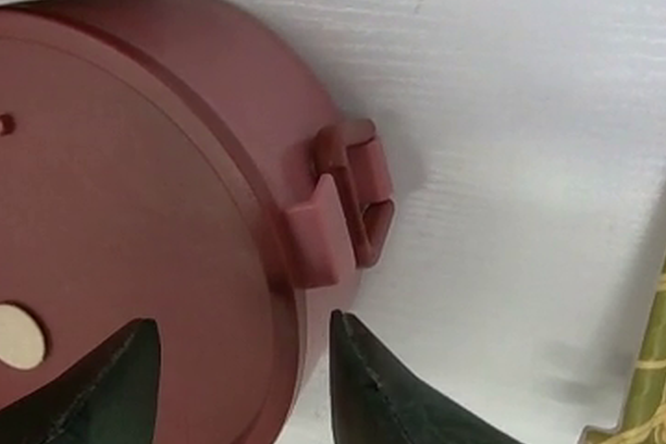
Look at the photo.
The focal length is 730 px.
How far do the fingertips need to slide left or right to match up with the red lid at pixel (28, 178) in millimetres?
About 56 mm to the left.
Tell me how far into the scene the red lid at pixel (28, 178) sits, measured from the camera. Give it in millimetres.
Around 187 mm.
